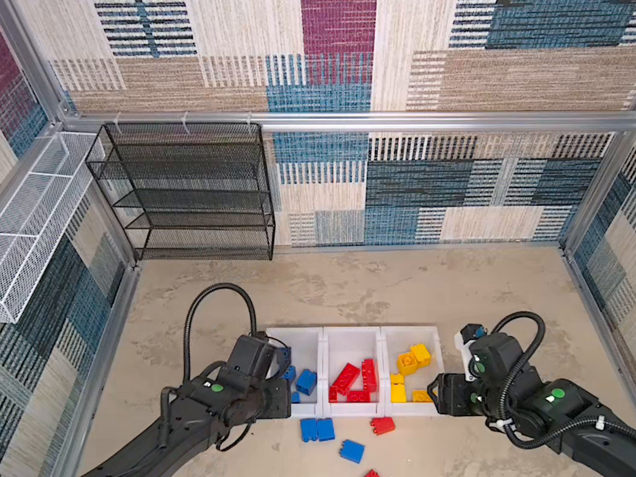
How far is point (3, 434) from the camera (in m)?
0.791
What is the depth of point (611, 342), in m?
1.092
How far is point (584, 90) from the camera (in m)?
0.939
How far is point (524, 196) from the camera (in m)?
1.152
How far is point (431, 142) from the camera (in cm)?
103.7
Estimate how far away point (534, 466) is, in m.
0.865
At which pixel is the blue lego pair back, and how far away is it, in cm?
(320, 430), 89.9 cm
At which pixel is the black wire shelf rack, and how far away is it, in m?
(179, 190), 1.115 m
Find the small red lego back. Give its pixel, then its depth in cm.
(381, 426), 90.7 cm
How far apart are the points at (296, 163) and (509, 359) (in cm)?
68.1
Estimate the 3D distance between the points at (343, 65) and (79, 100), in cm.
53.7
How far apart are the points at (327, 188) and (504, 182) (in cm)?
43.5
